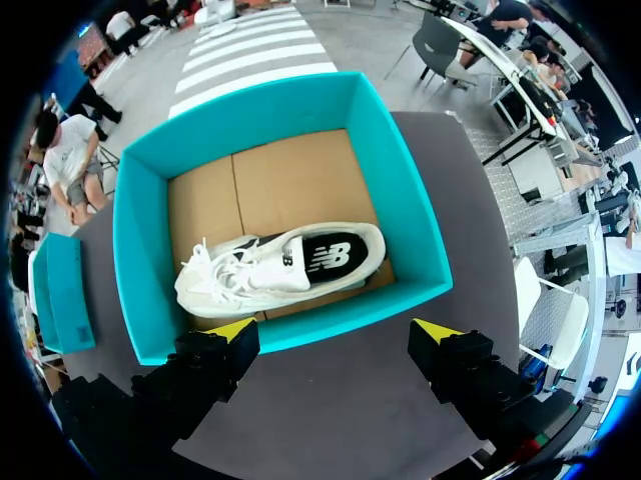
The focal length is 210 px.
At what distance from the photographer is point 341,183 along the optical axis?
0.332 meters

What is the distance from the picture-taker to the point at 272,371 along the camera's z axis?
286mm

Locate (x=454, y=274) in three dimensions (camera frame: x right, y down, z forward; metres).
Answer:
(0.219, 0.052, 0.342)

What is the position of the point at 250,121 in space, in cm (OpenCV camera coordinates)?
(-12.4, -18.4, 25.5)

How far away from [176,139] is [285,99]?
17.1 cm

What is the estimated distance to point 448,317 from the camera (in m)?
0.330

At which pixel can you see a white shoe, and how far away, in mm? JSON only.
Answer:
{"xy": [280, 265], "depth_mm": 204}

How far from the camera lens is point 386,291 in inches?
10.46

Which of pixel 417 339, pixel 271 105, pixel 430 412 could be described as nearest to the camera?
pixel 417 339

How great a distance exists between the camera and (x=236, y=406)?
0.266 m

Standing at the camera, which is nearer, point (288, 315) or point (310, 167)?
point (288, 315)

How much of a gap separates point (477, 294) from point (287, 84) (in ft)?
1.565

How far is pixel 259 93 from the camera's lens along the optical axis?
0.678ft

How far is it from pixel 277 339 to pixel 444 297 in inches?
11.56

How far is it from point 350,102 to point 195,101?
2.678 ft

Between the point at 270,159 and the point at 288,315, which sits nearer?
the point at 288,315

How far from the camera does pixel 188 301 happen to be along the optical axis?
0.223 meters

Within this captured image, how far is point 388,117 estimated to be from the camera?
0.682ft
